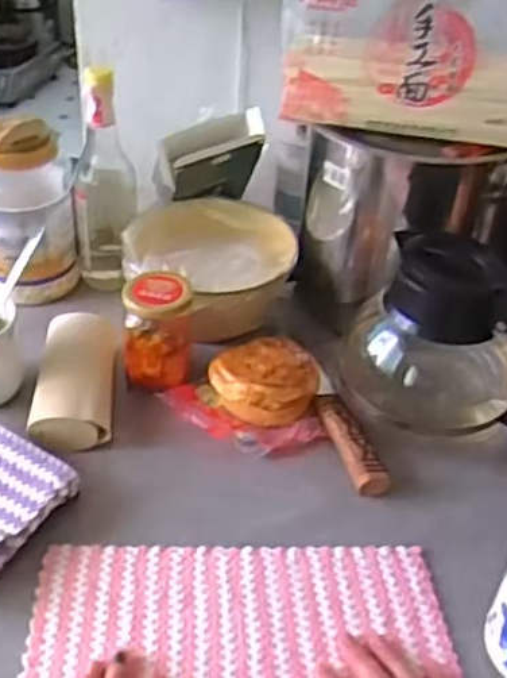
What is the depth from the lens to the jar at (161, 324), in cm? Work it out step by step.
Edge pixels: (157, 270), (156, 392)
True span parallel to the image plane ≈ 11.5 cm
Span in pixels = √((157 − 156)² + (392 − 270)²) = 122 px
Focal length ≈ 830 px
Distance from the camera = focal length × true span / span in pixels = 830 × 11.5 / 122 = 78.2 cm
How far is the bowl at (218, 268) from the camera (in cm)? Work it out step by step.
Edge pixels: (121, 260), (297, 260)
True span parallel to the image plane ≈ 18.2 cm
Span in pixels = 297 − 121 = 176 px
Distance from the camera = focal length × true span / span in pixels = 830 × 18.2 / 176 = 85.8 cm
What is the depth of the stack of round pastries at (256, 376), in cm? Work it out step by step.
Edge pixels: (207, 380), (319, 380)
True span parallel to the image plane ≈ 10.4 cm
Span in pixels = 319 − 207 = 112 px
Distance from the camera = focal length × true span / span in pixels = 830 × 10.4 / 112 = 77.1 cm
